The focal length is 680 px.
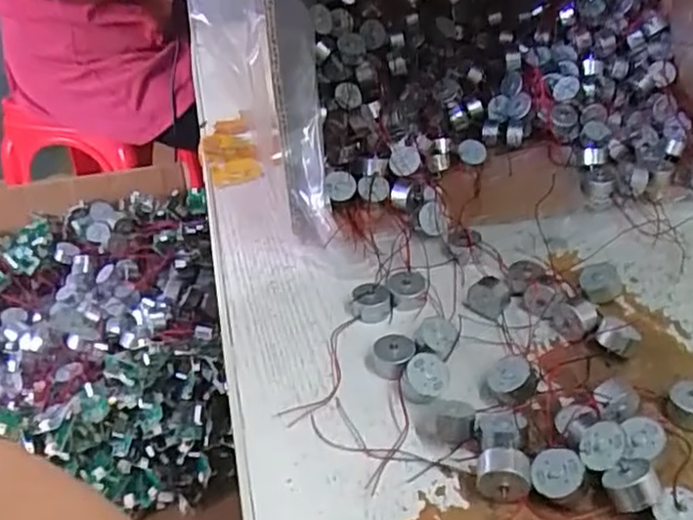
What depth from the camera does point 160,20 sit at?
128.1 cm

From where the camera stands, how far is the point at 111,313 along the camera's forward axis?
630mm

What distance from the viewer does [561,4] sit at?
617 mm

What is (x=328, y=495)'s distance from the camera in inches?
12.45

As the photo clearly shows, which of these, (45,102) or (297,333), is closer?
(297,333)

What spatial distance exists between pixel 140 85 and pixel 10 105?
0.317 m

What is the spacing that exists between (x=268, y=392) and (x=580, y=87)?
0.381 meters

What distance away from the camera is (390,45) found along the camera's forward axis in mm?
576

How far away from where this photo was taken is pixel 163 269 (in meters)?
0.718

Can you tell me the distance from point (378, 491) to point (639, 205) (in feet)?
1.013

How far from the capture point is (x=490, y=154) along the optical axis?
0.556 metres

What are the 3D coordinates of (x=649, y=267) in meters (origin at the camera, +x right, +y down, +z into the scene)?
(0.204, 0.005, 0.442)

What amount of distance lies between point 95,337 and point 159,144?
0.840 meters

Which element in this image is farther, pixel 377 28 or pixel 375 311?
pixel 377 28

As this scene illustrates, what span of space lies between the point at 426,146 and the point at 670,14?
0.912 ft

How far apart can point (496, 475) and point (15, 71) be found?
133.1 centimetres

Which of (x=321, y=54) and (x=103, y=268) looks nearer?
(x=321, y=54)

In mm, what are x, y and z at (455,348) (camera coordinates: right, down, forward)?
(61, 50, 374)

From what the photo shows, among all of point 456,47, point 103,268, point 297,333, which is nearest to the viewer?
point 297,333

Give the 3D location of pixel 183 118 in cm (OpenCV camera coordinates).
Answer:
(-30.1, -26.2, 127.8)

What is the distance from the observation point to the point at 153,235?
75.2 centimetres

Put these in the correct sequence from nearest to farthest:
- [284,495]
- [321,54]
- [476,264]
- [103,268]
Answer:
[284,495] < [476,264] < [321,54] < [103,268]

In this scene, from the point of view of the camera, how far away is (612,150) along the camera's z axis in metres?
0.533
